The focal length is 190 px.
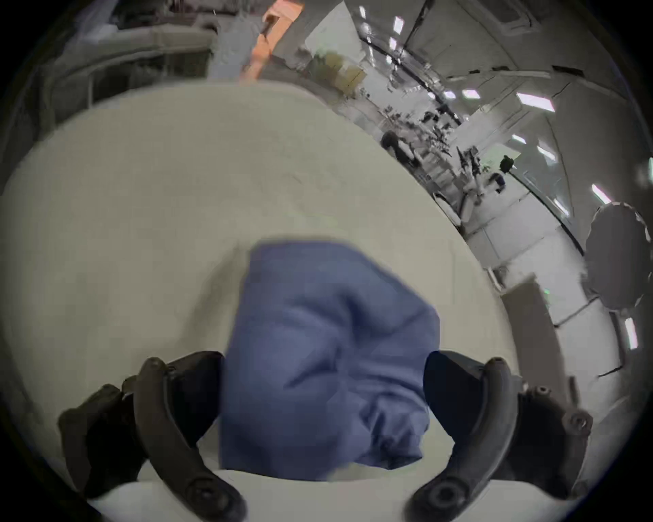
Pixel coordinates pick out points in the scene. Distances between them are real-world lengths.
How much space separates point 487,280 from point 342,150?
1.49m

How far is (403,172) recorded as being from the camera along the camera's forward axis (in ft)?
2.70

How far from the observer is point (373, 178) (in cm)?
48.6

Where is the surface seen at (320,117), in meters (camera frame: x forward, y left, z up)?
(0.540, 0.023, 0.491)

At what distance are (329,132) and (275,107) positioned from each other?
177mm

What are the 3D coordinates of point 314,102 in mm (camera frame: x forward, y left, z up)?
(653, 53, 693)

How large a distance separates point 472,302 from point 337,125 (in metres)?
0.82

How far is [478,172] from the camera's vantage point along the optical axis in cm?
170.9

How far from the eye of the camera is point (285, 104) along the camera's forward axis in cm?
44.3

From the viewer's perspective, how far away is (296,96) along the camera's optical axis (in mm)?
565

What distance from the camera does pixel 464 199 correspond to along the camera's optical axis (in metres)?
2.16

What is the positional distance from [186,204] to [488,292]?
4.881ft

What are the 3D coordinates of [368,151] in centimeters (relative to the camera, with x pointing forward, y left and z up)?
(62.4, -15.1, 40.4)

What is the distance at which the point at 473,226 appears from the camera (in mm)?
2961

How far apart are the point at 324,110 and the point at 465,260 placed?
94.9 cm

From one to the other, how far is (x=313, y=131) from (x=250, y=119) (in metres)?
0.18

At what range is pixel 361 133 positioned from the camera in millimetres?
768

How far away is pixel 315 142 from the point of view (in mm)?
393
